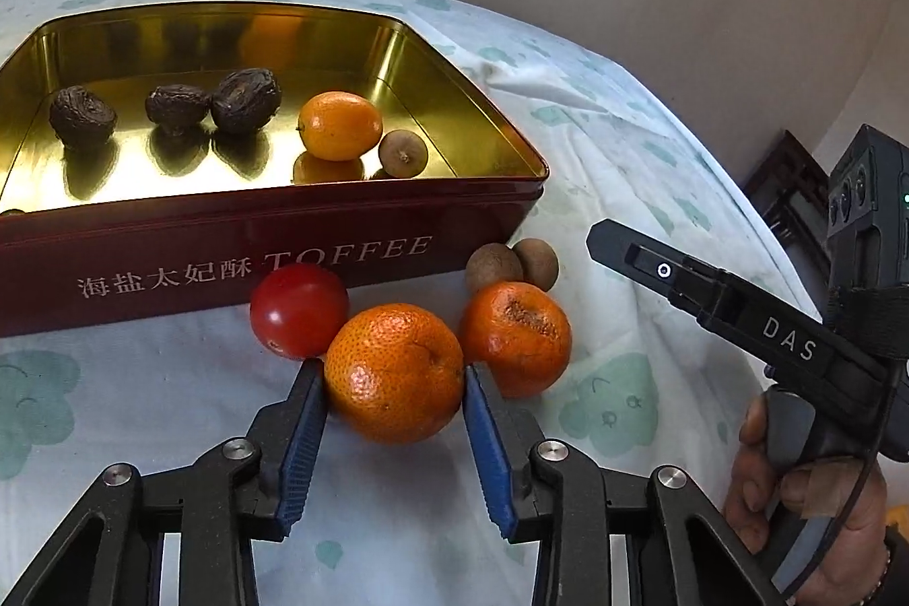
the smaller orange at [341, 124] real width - 41 millimeters
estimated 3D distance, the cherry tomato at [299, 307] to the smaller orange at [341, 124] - 103 millimeters
